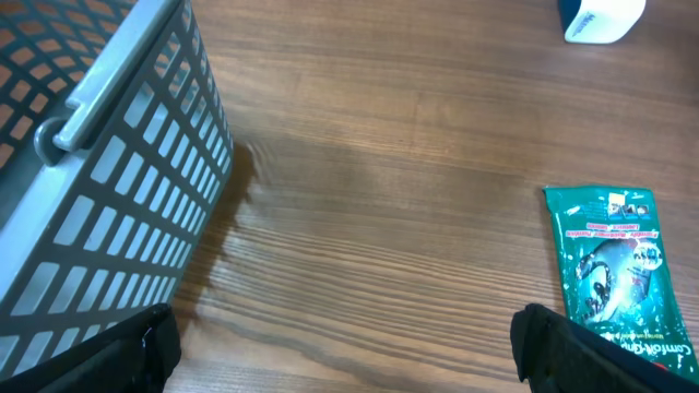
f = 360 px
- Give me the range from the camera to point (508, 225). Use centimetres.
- 43.9 centimetres
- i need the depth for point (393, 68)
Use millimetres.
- 502 millimetres
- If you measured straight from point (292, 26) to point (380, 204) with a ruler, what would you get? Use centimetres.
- 29.7 centimetres
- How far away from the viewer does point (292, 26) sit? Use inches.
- 20.4 inches
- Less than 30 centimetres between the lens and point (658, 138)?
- Nope
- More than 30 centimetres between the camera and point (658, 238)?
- Yep
